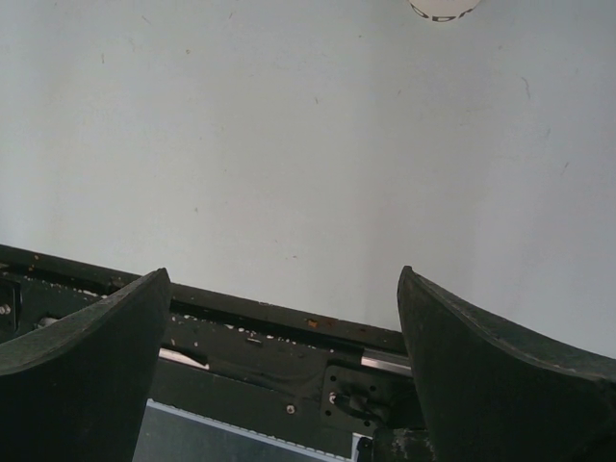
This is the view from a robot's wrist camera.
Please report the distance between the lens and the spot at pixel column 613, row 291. 362 millimetres.
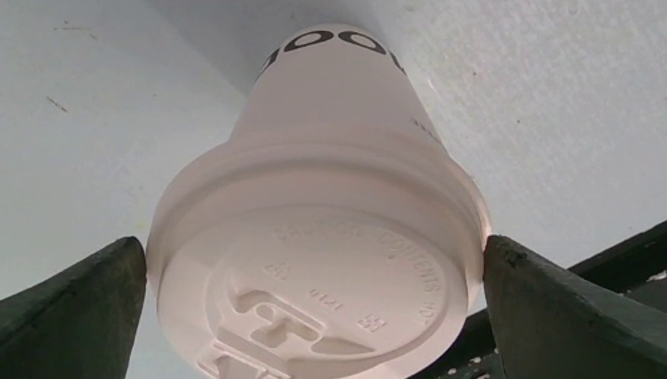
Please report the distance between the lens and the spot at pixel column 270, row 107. 170 millimetres.
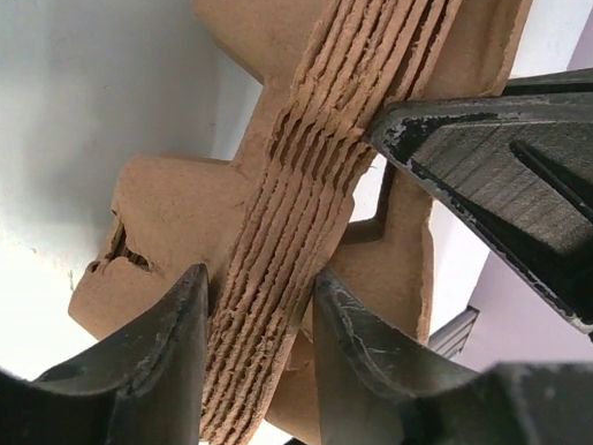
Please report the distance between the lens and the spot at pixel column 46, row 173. 170 millimetres.
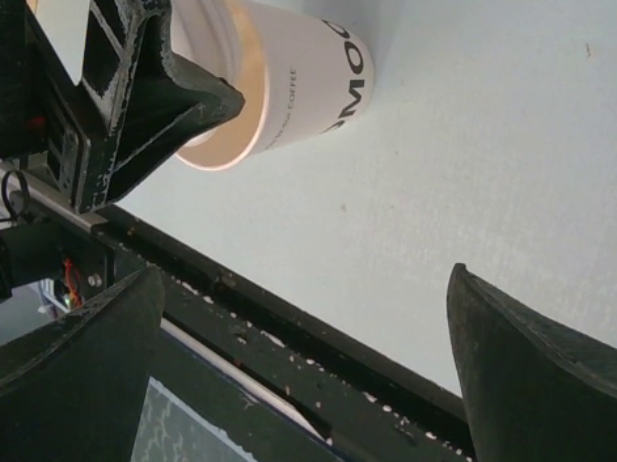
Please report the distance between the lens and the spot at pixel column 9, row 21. 146 millimetres.
